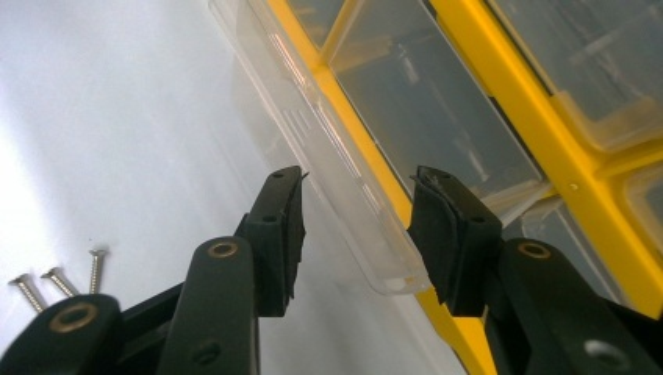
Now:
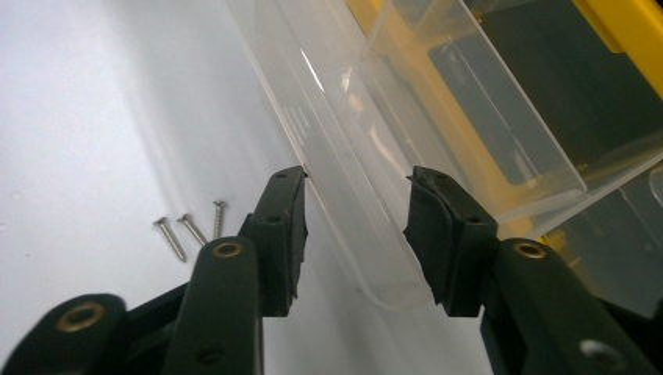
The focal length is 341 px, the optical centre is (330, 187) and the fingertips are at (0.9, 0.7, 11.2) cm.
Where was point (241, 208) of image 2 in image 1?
[126, 254]
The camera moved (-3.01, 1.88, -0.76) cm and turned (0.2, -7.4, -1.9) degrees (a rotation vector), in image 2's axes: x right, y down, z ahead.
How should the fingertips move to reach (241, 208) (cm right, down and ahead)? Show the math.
Same point in image 1: (126, 254)
Lens distortion: small
Without the rotation = (126, 254) rotated by (-0.2, 7.4, 1.9) degrees = (180, 245)
Disparity in x = 180 - 241 = -61 px
Pixels from centre = 180 - 330 = -150 px
Depth = (focal length × move right - pixels from centre × move ahead) / disparity = (341 × (-3.01) - (-150) × (-0.76)) / (-61) = (-1026.41 - 114) / (-61) = -1140.41 / (-61) = 18.7 cm
Right of the camera = (x - centre x) × depth / focal length = (241 - 330) × 18.7 / 341 = -4.9 cm
Down from the camera = (y - centre y) × depth / focal length = (208 - 187) × 18.7 / 341 = 1.2 cm
From the fingertips = (right, down, depth) - fingertips = (-4.9, 1.2, 18.7) - (0.9, 0.7, 11.2) = (-5.8, 0.5, 7.5) cm
Between the fingers? no
